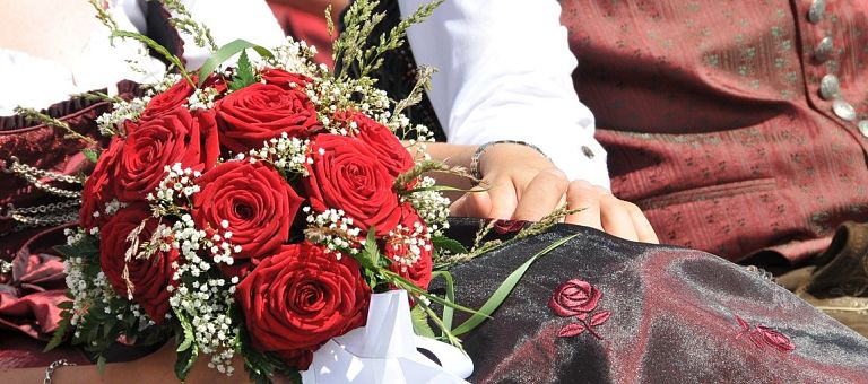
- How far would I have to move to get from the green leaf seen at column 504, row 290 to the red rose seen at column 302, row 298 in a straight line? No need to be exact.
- Roughly 14 centimeters.
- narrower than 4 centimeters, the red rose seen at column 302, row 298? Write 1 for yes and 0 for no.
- 0
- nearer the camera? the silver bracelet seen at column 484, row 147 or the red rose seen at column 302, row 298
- The red rose.
